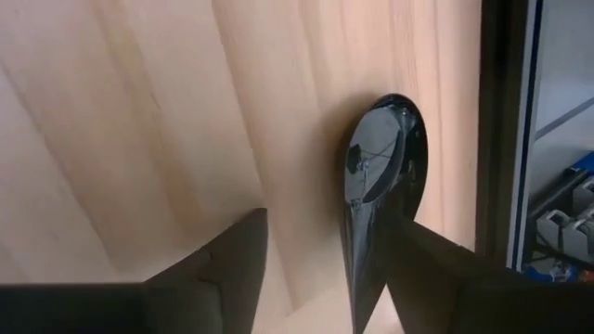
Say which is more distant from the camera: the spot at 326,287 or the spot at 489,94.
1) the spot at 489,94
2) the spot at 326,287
1) the spot at 489,94
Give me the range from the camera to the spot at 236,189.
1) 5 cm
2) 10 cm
2) 10 cm
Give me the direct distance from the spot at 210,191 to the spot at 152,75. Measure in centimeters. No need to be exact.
4 cm
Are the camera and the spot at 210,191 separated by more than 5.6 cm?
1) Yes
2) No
1) Yes
